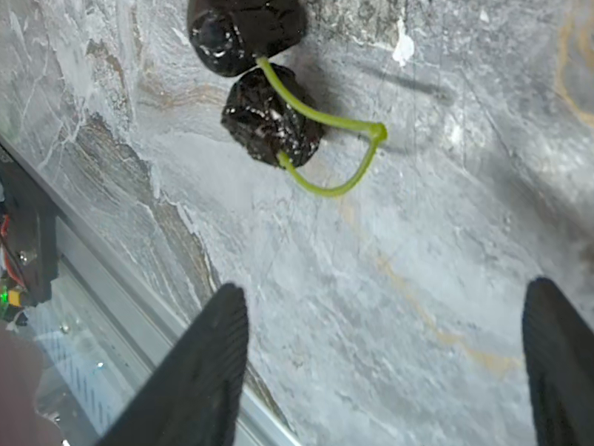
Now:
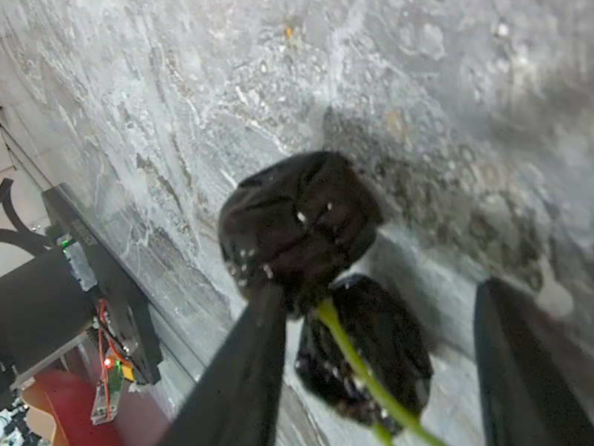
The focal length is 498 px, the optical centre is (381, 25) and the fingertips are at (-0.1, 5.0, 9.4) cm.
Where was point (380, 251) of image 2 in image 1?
[299, 51]
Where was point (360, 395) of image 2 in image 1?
[275, 125]
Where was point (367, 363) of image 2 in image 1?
[290, 93]
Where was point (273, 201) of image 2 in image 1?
out of view
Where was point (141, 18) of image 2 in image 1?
out of view
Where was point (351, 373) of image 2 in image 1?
[274, 104]
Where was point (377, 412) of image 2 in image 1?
[287, 138]
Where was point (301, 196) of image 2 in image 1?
out of view
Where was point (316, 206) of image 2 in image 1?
out of view
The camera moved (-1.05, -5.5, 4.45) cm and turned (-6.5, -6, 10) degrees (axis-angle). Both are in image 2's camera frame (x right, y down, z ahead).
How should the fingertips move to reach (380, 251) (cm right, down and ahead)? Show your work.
Same point in image 1: (299, 51)
Lens distortion: small
Without the rotation = (299, 51) rotated by (6.5, 6, -10) degrees = (352, 4)
Disparity in y = 4 − 251 = -247 px
Pixels from centre = 4 − 25 = -21 px
Depth = (focal length × move down − pixels from centre × move ahead) / disparity = (498 × (-5.5) − (-21) × 4.45) / (-247) = (-2739 − (-93.45)) / (-247) = -2645.55 / (-247) = 10.7 cm
Right of the camera ≈ 0.0 cm
Down from the camera ≈ 4.5 cm
From the fingertips = (right, down, depth) − fingertips = (0.0, 4.5, 10.7) − (-0.1, 5.0, 9.4) = (0.1, -0.5, 1.3) cm
If I closed now, would that point be between the fingertips? maybe
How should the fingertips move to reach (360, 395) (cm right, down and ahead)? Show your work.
Same point in image 1: (275, 125)
Lens distortion: small
Without the rotation = (275, 125) rotated by (6.5, 6, -10) degrees = (343, 78)
Disparity in y = 78 − 395 = -317 px
Pixels from centre = 78 − 25 = 53 px
Depth = (focal length × move down − pixels from centre × move ahead) / disparity = (498 × (-5.5) − 53 × 4.45) / (-317) = (-2739 − 235.85) / (-317) = -2974.85 / (-317) = 9.4 cm
Right of the camera ≈ -0.4 cm
Down from the camera ≈ 6.5 cm
From the fingertips = (right, down, depth) − fingertips = (-0.4, 6.5, 9.4) − (-0.1, 5.0, 9.4) = (-0.3, 1.5, 0.0) cm
If I closed now, would that point be between the fingertips? maybe
